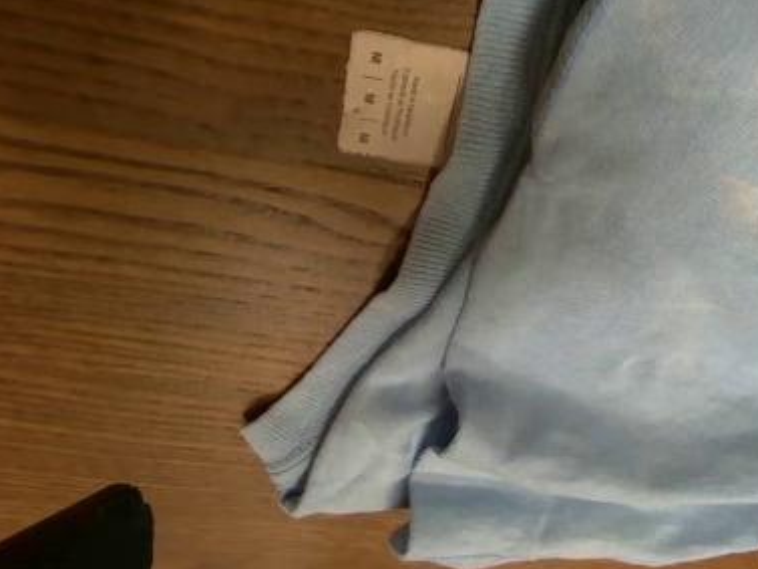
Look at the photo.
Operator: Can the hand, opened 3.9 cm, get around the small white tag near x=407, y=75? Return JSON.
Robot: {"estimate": true}
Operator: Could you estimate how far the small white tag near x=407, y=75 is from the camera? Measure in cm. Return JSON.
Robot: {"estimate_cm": 13.7}
